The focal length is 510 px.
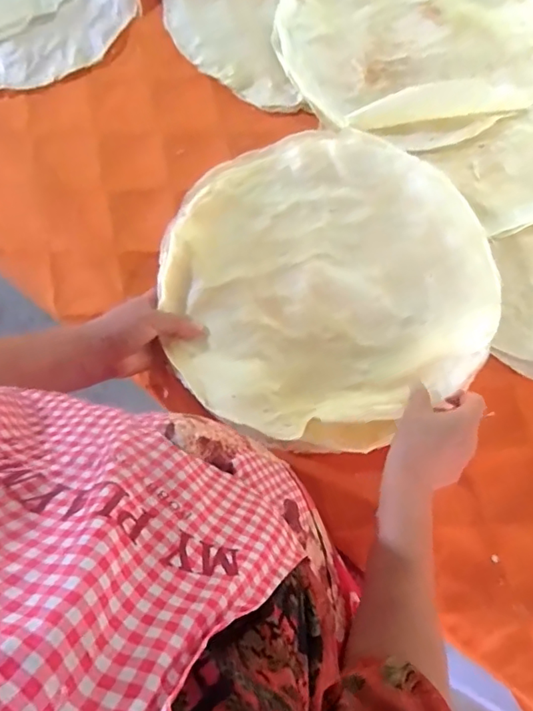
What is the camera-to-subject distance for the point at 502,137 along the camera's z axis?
643 mm

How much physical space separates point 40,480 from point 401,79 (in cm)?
66.8

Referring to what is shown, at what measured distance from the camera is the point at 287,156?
65.2 cm

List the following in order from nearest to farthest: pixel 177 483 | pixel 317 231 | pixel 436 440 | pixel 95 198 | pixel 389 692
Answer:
pixel 177 483 → pixel 389 692 → pixel 436 440 → pixel 317 231 → pixel 95 198

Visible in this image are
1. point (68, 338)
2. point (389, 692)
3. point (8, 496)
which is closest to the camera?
point (8, 496)

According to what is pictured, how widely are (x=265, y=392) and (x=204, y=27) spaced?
53.8 centimetres

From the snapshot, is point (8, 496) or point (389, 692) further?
point (389, 692)

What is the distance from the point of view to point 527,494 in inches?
20.61

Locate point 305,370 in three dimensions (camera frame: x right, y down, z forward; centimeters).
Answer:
(4.6, 1.7, 57.5)

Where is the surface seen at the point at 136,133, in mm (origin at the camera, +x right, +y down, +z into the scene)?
(-166, -291, 721)

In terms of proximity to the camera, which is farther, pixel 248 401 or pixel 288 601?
pixel 248 401

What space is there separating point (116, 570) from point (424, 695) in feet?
0.765

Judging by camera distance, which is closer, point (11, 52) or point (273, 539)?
point (273, 539)

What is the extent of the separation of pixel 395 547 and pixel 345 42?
2.161 ft

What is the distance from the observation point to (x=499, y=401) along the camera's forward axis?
1.823ft

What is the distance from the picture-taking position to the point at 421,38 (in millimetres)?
690

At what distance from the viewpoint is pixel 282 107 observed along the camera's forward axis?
0.708 meters

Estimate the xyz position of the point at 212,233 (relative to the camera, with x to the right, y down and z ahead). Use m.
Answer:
(-0.060, -0.142, 0.627)

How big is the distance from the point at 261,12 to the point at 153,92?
19.4cm

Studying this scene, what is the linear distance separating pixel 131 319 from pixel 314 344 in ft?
0.647

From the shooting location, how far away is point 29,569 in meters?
0.200

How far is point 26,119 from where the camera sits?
76.5 centimetres

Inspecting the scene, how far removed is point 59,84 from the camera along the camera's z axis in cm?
75.9
